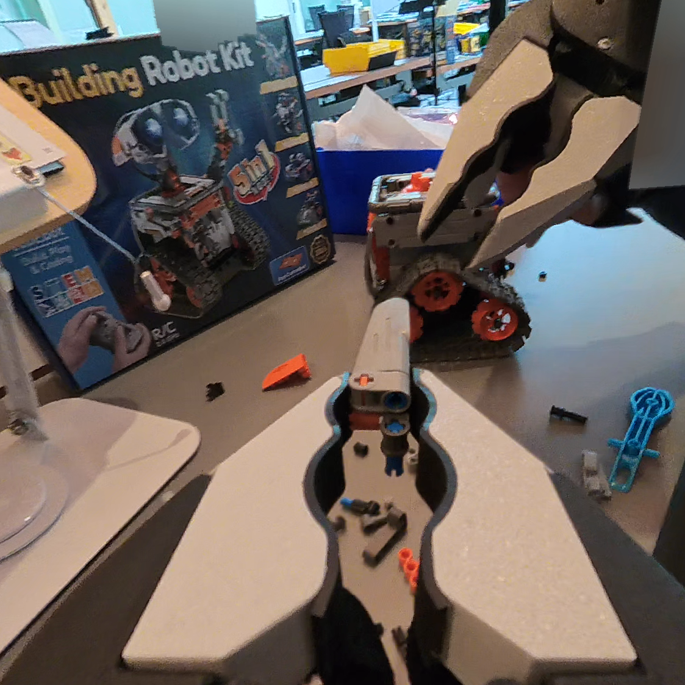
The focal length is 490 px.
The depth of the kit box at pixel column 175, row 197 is forty-six centimetres.
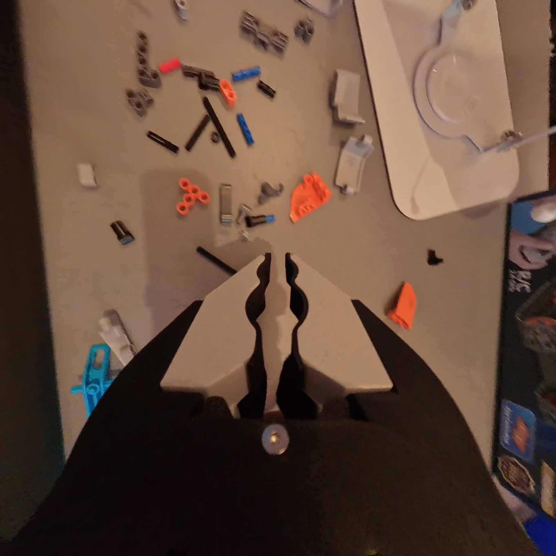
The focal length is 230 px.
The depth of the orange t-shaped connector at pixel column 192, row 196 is eighteen centimetres.
